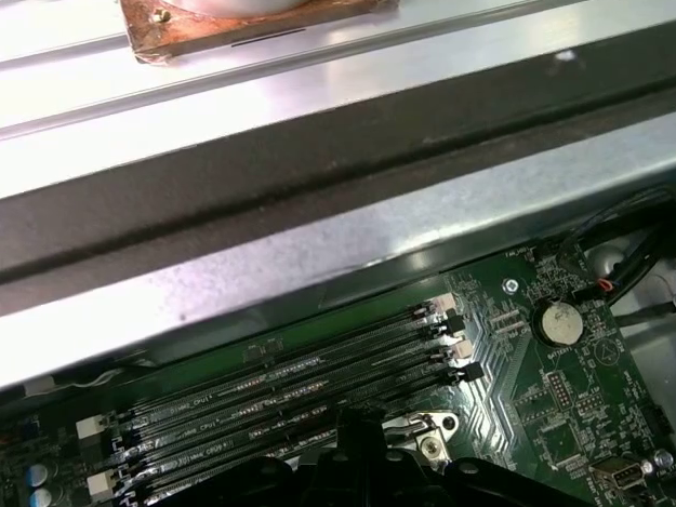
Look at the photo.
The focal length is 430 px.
distance the surface at (313, 99) to the surface at (638, 287): 8.1 in
depth order the surface at (543, 227) vs the surface at (9, 24) - farther: the surface at (9, 24)
viewer distance to the surface at (313, 99): 9.5 in
the surface at (366, 21) / the surface at (543, 227) distance: 6.4 in
depth reading for the surface at (638, 287): 9.1 in
